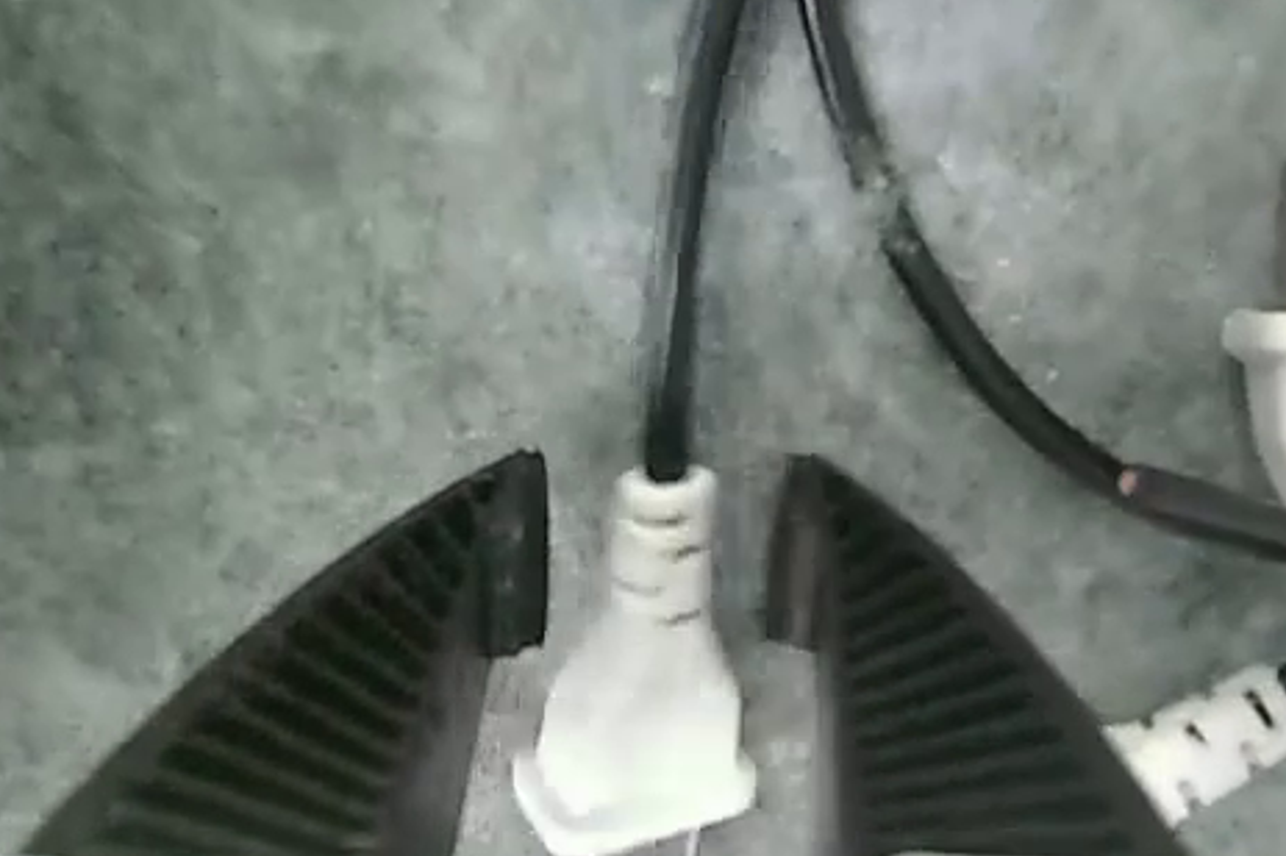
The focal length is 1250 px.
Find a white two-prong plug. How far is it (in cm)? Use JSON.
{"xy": [640, 698], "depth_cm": 13.3}
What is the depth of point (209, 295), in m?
0.125
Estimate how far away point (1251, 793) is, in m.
0.144
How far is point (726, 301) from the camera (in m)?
0.125
